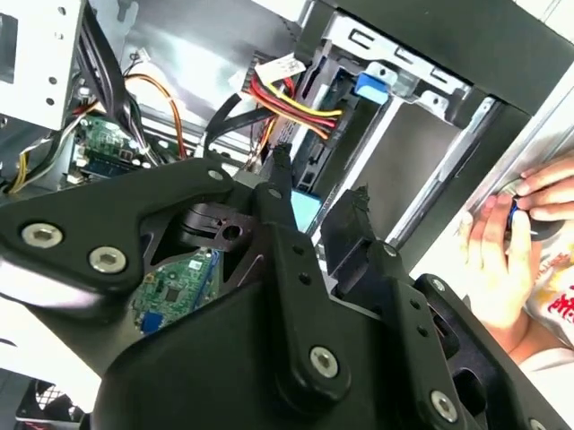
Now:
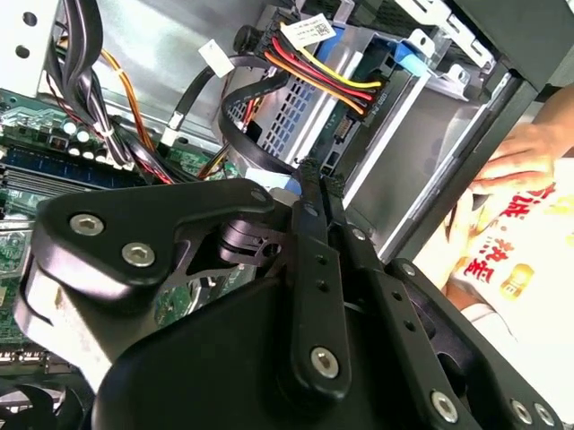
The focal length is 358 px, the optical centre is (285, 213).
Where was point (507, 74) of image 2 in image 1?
[488, 99]
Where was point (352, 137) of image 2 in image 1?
[325, 159]
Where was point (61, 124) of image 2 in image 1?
[128, 140]
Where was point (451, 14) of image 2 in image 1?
[399, 49]
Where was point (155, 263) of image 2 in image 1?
on the gripper
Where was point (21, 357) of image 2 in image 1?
hidden
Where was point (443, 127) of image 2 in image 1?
[442, 150]
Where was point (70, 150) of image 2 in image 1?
[133, 161]
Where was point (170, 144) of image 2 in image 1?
[201, 159]
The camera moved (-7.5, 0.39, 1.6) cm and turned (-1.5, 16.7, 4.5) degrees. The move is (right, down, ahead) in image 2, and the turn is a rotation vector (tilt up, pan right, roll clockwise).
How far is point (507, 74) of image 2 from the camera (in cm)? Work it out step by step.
In image 1: (488, 99)
Lens distortion: small
With the camera's turn undone = (488, 99) rotated by (1.5, -16.7, -4.5) degrees = (359, 91)
Disparity in x = 359 - 507 = -148 px
Pixels from centre = 359 - 285 = 74 px
Depth = (focal length × move right - pixels from centre × move ahead) / disparity = (358 × (-7.5) - 74 × 1.6) / (-148) = (-2685 - 118.4) / (-148) = -2803.4 / (-148) = 18.9 cm
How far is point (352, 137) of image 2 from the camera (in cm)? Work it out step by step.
In image 1: (325, 159)
Lens distortion: small
With the camera's turn undone = (325, 159) rotated by (1.5, -16.7, -4.5) degrees = (215, 150)
Disparity in x = 215 - 352 = -137 px
Pixels from centre = 215 - 285 = -70 px
Depth = (focal length × move right - pixels from centre × move ahead) / disparity = (358 × (-7.5) - (-70) × 1.6) / (-137) = (-2685 - (-112)) / (-137) = -2573 / (-137) = 18.8 cm
